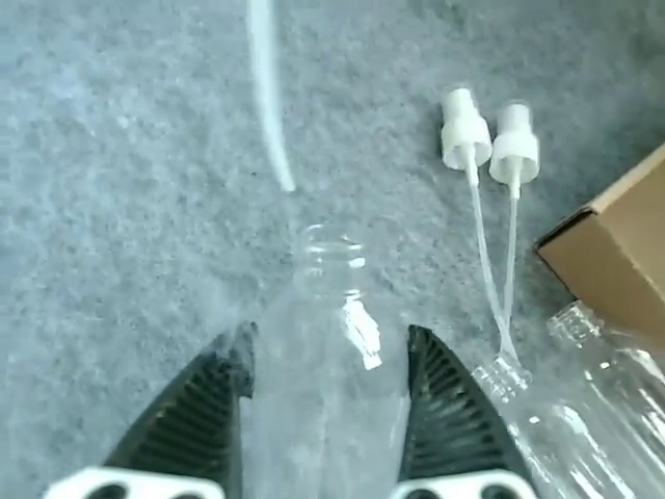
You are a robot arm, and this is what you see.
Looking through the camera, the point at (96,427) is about 16.3 centimetres away.
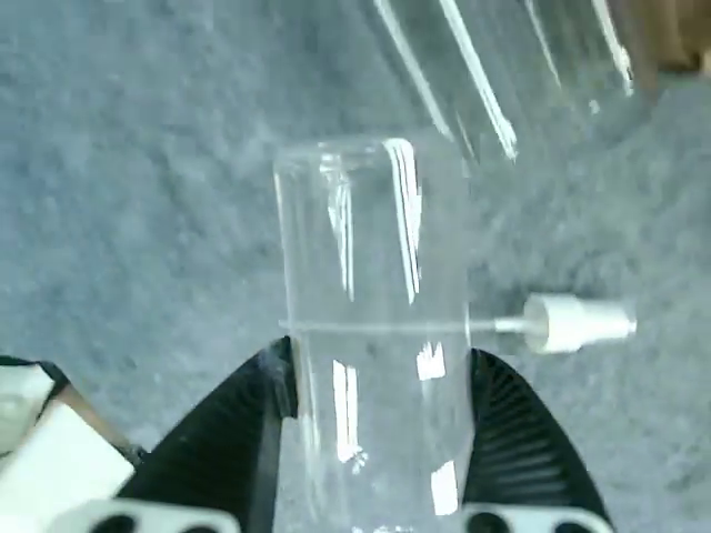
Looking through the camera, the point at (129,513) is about 7.2 centimetres away.
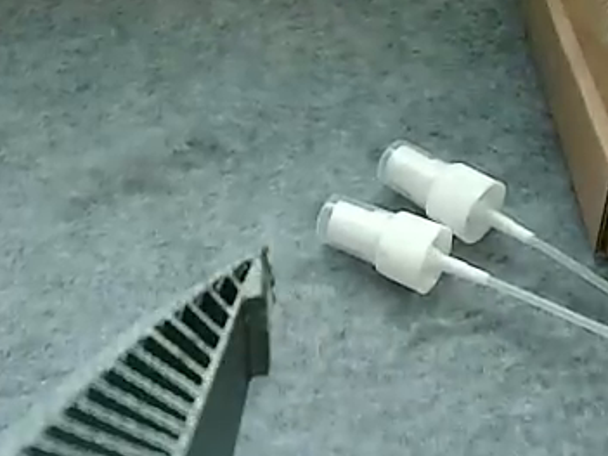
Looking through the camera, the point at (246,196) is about 29.1 centimetres away.
